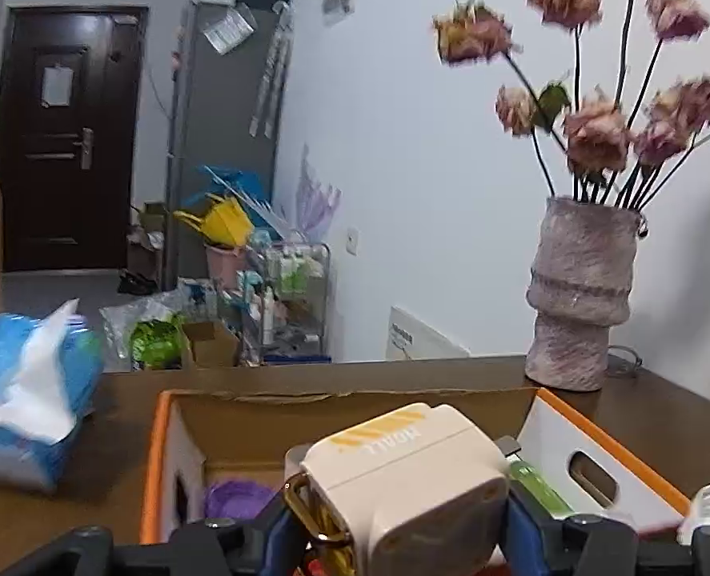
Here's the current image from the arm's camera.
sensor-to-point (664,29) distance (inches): 19.6
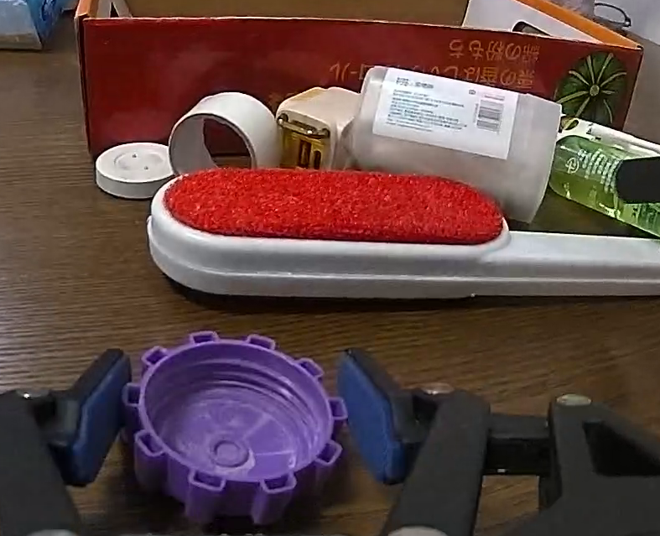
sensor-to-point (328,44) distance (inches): 11.2
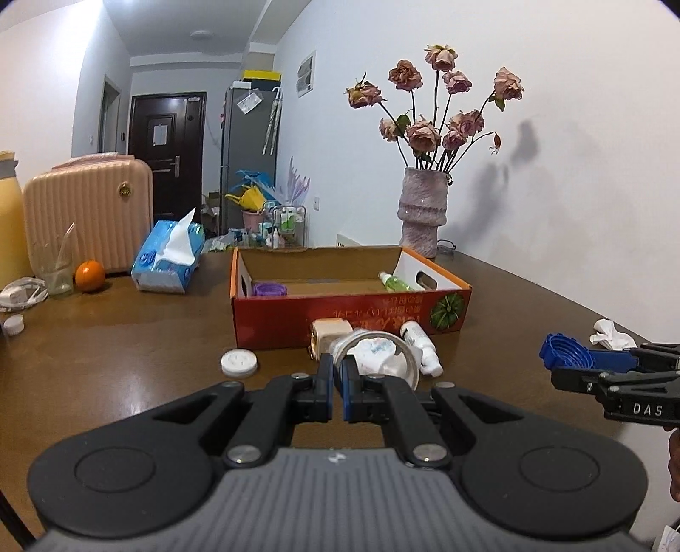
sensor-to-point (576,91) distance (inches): 19.6
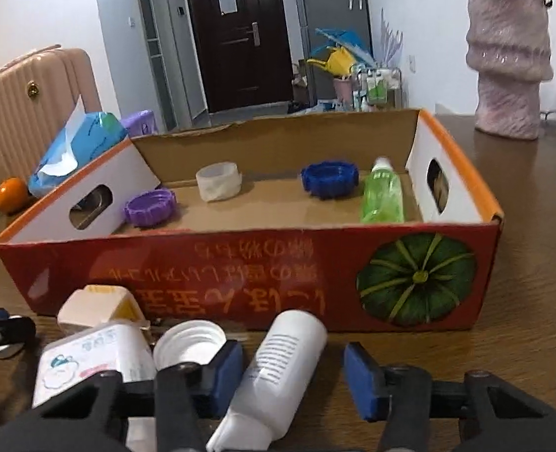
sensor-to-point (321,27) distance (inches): 103.8
